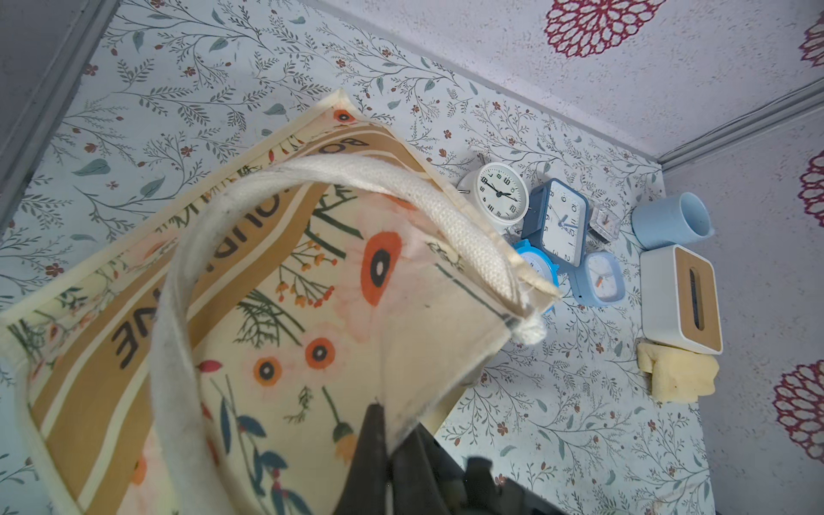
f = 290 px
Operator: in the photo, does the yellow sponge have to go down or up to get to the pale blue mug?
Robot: up
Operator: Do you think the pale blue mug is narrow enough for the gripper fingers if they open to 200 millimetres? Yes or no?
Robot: Yes.
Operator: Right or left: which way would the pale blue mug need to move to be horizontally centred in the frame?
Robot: left
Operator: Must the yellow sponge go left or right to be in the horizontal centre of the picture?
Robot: left
